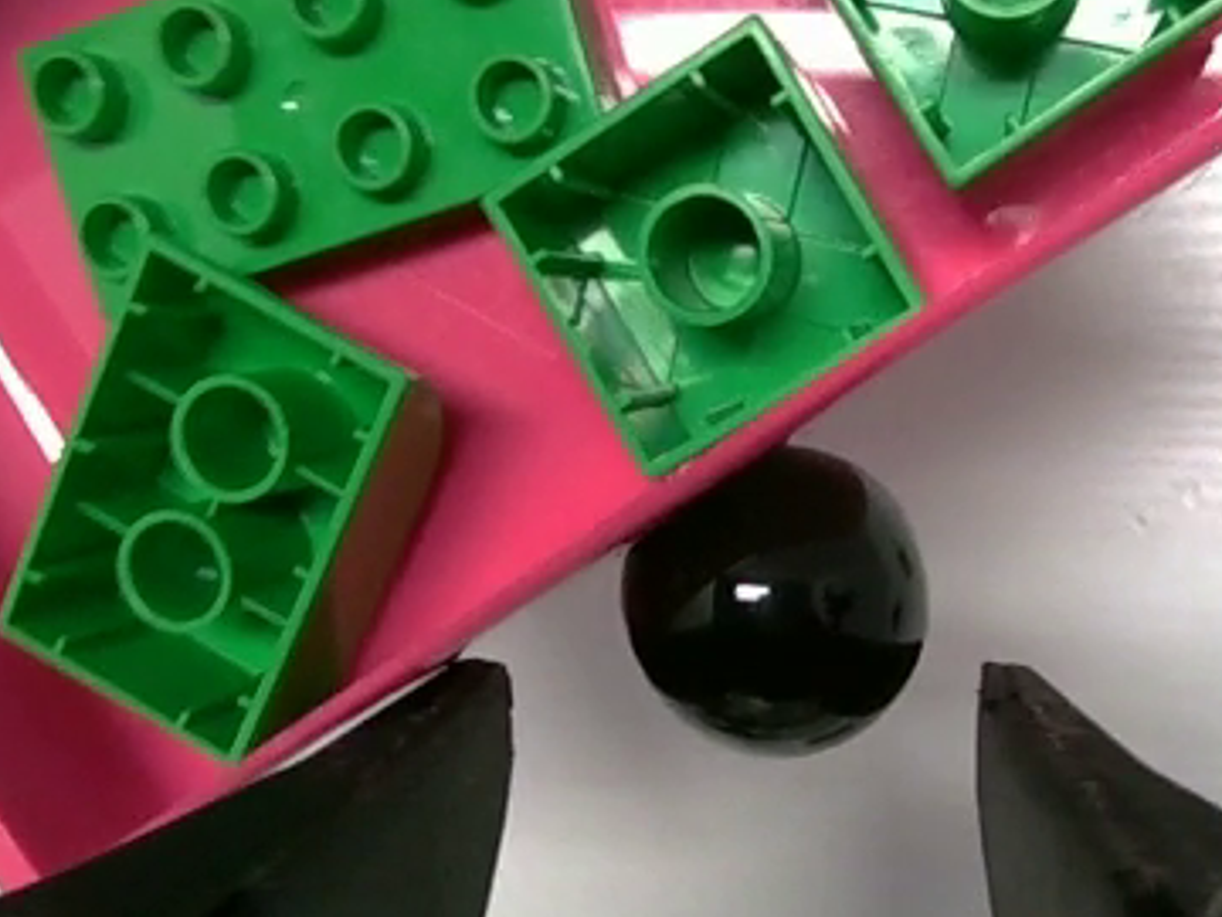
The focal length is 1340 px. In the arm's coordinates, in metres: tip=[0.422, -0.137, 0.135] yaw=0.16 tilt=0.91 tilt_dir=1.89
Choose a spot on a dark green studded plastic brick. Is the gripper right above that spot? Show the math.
Dark green studded plastic brick: at (347, 86)
Where the gripper would land: (888, 632)
Offset right in the picture ~ -0.039 m
Offset up in the picture ~ 0.066 m
Picture right, in the arm's axes = (cos(yaw), sin(yaw)) = (cos(0.16), sin(0.16)) = (0.987, 0.159)
Picture up, in the arm's axes = (-sin(yaw), cos(yaw)) = (-0.159, 0.987)
Move = offset right * picture right + offset up * picture up = -0.039 * (0.987, 0.159) + 0.066 * (-0.159, 0.987) = (-0.049, 0.059) m
Target = tip + move = (0.422, -0.137) + (-0.049, 0.059) = (0.373, -0.078) m
Length of the move = sqrt((-0.049)**2 + 0.059**2) = 0.077 m
Lined up (within 0.02 m)? 0.077 >= 0.02, so no
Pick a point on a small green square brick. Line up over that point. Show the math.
Small green square brick: at (724, 276)
Where the gripper would land: (888, 632)
Offset right in the picture ~ 0.003 m
Offset up in the picture ~ 0.043 m
Picture right, in the arm's axes = (cos(yaw), sin(yaw)) = (cos(0.16), sin(0.16)) = (0.987, 0.159)
Picture up, in the arm's axes = (-sin(yaw), cos(yaw)) = (-0.159, 0.987)
Move = offset right * picture right + offset up * picture up = 0.003 * (0.987, 0.159) + 0.043 * (-0.159, 0.987) = (-0.004, 0.043) m
Target = tip + move = (0.422, -0.137) + (-0.004, 0.043) = (0.418, -0.094) m
Length of the move = sqrt((-0.004)**2 + 0.043**2) = 0.043 m
Lined up before moving (within 0.02 m)? 0.043 >= 0.02, so no
